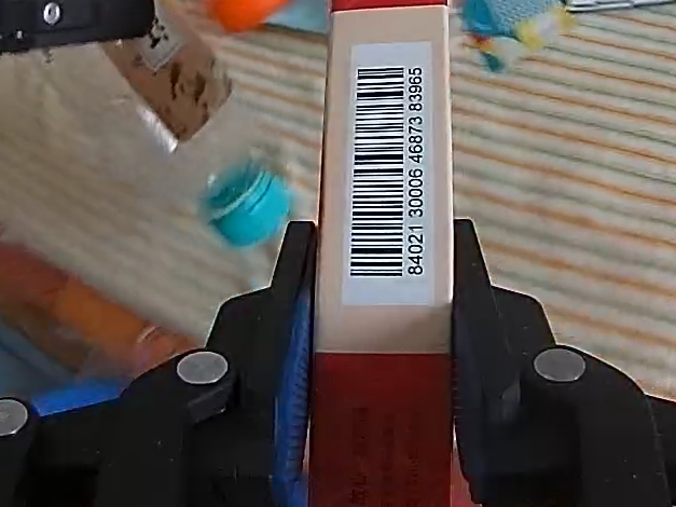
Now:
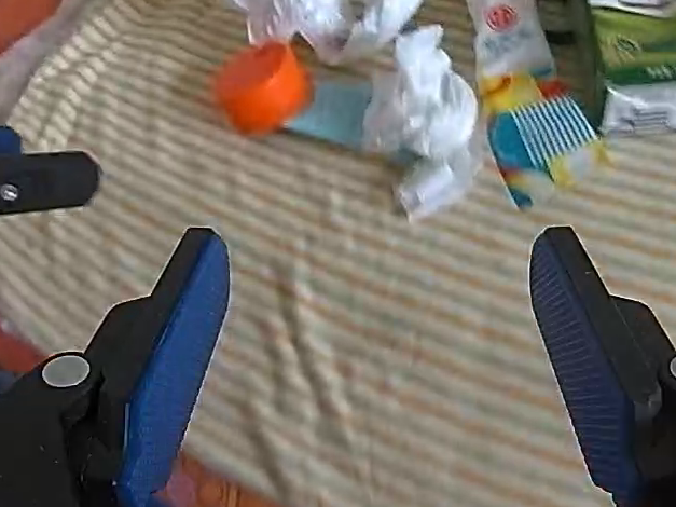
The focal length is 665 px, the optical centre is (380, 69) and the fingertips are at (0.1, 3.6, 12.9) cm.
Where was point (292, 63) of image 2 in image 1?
out of view
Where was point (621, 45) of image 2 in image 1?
out of view
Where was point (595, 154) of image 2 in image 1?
[562, 21]
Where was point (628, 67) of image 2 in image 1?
out of view
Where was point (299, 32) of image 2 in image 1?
out of view
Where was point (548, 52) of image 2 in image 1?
out of view
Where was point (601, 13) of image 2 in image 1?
out of view
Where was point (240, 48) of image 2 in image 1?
out of view
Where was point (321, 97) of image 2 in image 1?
out of view
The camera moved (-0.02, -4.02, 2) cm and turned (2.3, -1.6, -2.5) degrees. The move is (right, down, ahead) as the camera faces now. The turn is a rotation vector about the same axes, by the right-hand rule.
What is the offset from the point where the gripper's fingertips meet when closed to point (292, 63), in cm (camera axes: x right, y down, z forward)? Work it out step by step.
Match in image 1: out of view, so can't triangulate
Depth ≈ 32.2 cm
Right of the camera = (x − centre x) × depth ÷ focal length = (292 − 380) × 32.2 ÷ 665 = -4.3 cm
Down from the camera = (y − centre y) × depth ÷ focal length = (63 − 69) × 32.2 ÷ 665 = -0.3 cm
From the fingertips = (right, down, depth) − fingertips = (-4.3, -0.3, 32.2) − (0.1, 3.6, 12.9) = (-4.4, -3.9, 19.3) cm
Would the fingertips close on that exact spot? no
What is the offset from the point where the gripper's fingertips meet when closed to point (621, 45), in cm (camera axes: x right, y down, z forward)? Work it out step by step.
Match in image 1: out of view, so can't triangulate
Depth ≈ 27.0 cm
Right of the camera ≈ 10.3 cm
Down from the camera ≈ -1.0 cm
From the fingertips = (right, down, depth) − fingertips = (10.3, -1.0, 27.0) − (0.1, 3.6, 12.9) = (10.2, -4.6, 14.1) cm
Would the fingertips close on that exact spot? no
